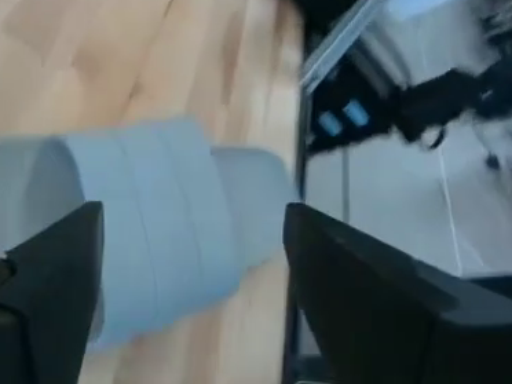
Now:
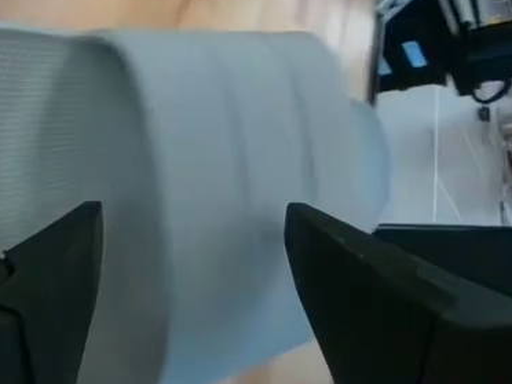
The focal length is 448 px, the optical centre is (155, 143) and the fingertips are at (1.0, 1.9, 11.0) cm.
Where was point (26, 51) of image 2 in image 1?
[18, 151]
